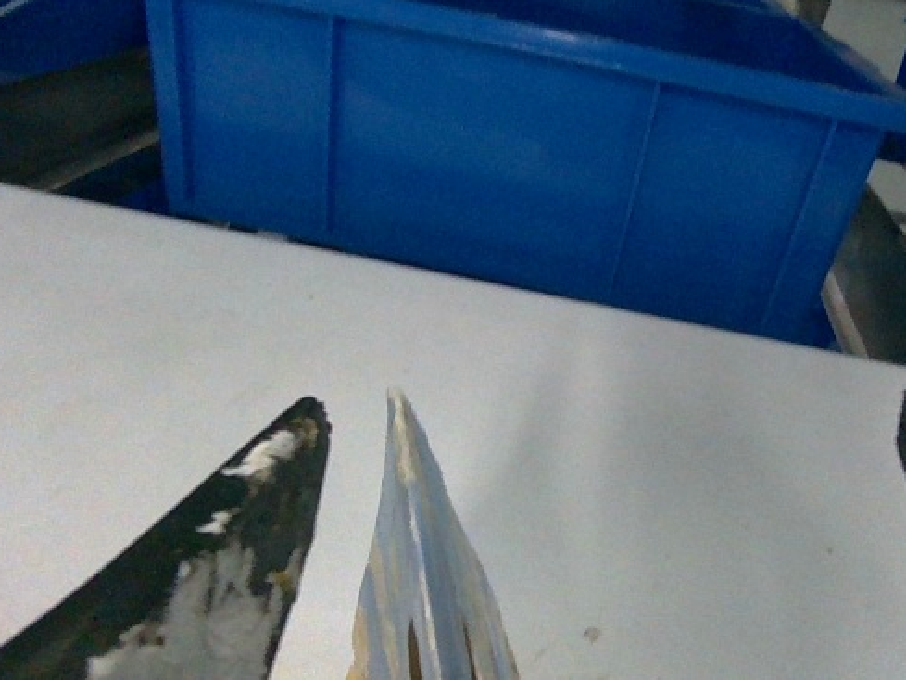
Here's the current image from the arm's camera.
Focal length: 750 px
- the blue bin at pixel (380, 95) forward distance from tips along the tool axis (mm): 349
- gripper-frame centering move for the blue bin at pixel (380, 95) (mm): left by 110 and down by 73
